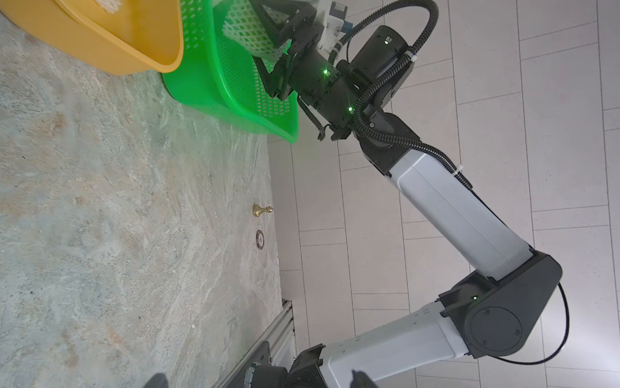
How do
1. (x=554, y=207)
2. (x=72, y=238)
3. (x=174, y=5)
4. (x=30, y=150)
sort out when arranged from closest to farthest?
(x=30, y=150) < (x=72, y=238) < (x=174, y=5) < (x=554, y=207)

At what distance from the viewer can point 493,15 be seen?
692 mm

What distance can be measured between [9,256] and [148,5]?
251 millimetres

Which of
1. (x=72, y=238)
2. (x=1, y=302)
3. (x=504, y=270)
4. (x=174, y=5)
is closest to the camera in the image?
(x=1, y=302)

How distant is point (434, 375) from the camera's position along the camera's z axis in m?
0.719

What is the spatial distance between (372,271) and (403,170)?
1.264ft

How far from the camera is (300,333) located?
0.787 m

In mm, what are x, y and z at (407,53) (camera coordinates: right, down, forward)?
(126, -177, 441)

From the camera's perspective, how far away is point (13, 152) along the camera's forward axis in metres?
0.176

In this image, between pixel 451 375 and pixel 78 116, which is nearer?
pixel 78 116

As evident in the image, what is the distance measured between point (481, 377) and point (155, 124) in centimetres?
80.6

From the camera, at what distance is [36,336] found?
17.5cm

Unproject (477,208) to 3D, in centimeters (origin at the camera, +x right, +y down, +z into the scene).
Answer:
(20.4, 1.9, 41.0)

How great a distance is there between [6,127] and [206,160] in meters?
0.262

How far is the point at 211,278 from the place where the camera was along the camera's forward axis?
1.343ft

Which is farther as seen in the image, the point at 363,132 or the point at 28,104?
the point at 363,132

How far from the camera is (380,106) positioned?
441 mm

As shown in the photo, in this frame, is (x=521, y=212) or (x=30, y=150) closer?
(x=30, y=150)

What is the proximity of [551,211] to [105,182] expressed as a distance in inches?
30.91

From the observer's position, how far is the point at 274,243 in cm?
70.1

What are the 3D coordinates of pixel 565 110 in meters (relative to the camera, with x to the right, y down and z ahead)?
(0.477, -0.147, 0.668)

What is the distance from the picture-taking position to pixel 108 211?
0.247 m

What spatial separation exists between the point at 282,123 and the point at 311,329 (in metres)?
0.505
